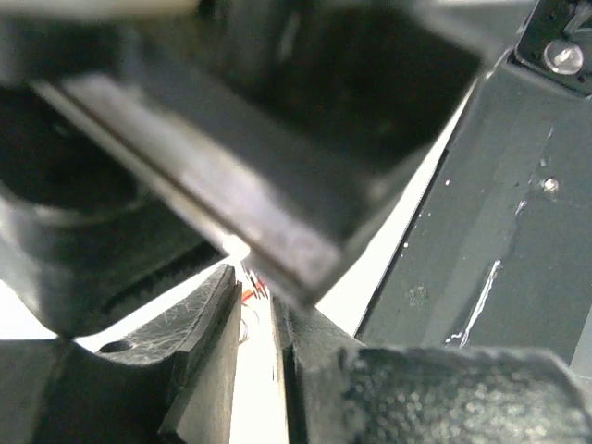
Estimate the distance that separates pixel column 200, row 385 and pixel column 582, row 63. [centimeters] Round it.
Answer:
39
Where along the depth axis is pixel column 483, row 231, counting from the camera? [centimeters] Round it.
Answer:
29
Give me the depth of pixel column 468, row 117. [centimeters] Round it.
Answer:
32
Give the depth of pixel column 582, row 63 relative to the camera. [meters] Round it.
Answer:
0.33
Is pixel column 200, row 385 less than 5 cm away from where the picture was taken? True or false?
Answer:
False.
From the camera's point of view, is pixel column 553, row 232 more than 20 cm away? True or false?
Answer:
True.
